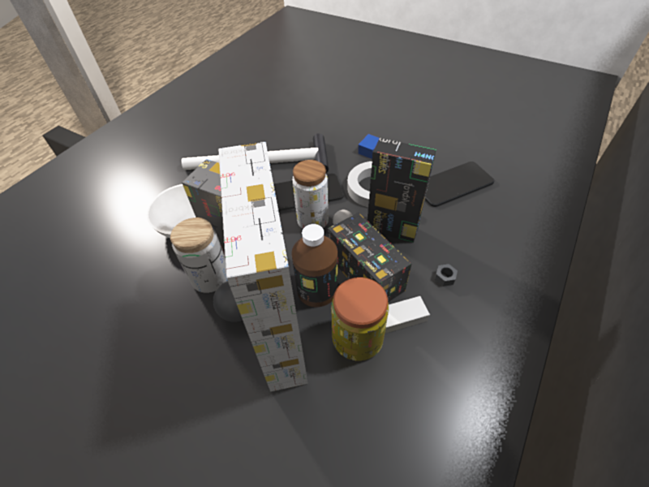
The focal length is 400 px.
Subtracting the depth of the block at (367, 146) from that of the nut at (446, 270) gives -19 cm.
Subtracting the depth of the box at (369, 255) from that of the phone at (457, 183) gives 20 cm.
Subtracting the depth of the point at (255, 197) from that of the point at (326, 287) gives 21 cm.
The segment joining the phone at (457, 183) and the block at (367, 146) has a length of 21 cm.
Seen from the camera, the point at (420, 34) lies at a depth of 127 cm.
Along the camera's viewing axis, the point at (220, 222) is 65 cm out.
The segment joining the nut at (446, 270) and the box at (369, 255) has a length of 16 cm.
